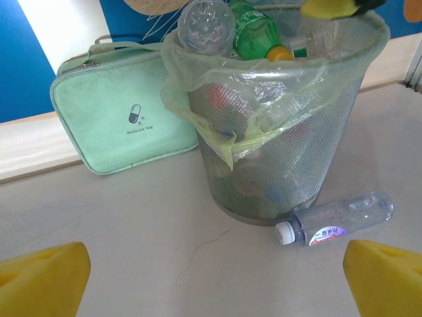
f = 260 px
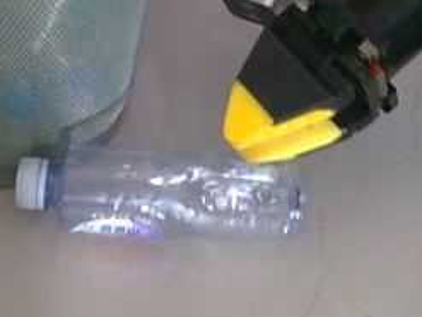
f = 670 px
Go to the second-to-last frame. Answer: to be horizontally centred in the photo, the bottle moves left.
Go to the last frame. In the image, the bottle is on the left.
